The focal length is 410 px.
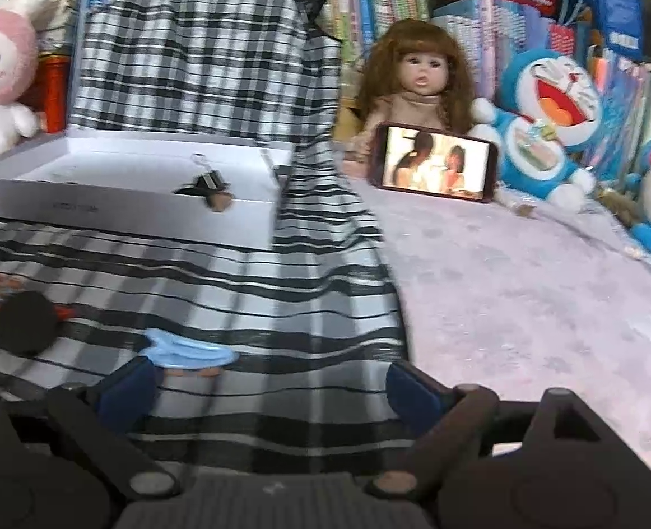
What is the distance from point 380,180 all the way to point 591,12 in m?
0.587

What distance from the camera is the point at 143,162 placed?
447 mm

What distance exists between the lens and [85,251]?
24.4 cm

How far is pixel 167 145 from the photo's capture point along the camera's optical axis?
0.474 meters

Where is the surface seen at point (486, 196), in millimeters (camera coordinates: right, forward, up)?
(211, 513, 87)

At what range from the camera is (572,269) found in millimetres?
344

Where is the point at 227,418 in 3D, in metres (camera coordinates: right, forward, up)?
(-0.036, 0.149, -0.059)

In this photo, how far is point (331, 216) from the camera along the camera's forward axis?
14.47 inches

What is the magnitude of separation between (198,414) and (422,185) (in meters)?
0.421

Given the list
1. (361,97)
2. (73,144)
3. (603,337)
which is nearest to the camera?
(603,337)

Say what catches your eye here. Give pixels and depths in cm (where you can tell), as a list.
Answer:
- black binder clip [206, 184]
- light blue clip [191, 351]: 18.2 cm

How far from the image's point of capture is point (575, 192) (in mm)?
523

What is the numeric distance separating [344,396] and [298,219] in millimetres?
203

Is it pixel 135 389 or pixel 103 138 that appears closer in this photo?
pixel 135 389

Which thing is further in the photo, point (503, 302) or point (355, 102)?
point (355, 102)

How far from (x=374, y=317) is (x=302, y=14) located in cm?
50.7

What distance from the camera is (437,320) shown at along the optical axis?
9.57 inches

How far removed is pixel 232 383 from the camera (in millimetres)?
170
